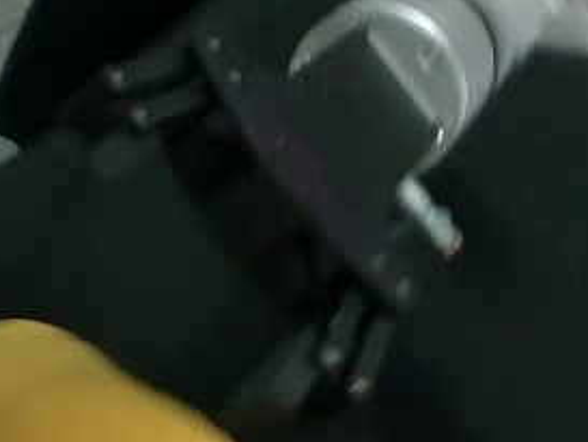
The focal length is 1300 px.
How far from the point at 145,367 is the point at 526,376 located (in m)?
0.210

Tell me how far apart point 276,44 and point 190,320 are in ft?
0.542

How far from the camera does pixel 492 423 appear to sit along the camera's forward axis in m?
0.634

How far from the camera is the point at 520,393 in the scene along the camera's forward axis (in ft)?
2.139

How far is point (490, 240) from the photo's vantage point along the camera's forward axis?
68.4cm

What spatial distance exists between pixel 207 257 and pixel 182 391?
2.60 inches

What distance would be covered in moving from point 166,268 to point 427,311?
0.142 metres

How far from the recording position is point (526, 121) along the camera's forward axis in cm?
73.5

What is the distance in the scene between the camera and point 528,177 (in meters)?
0.717

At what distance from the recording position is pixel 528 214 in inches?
27.82

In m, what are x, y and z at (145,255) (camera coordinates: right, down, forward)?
(-0.065, 0.015, 0.568)

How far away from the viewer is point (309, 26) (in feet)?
2.218

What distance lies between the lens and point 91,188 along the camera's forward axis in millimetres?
569

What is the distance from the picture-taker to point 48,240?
54.8cm

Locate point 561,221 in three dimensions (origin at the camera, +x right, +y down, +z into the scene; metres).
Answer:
(0.144, 0.000, 0.717)

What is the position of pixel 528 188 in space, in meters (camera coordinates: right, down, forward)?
(0.126, -0.017, 0.714)

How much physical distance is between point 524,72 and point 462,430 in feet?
0.748
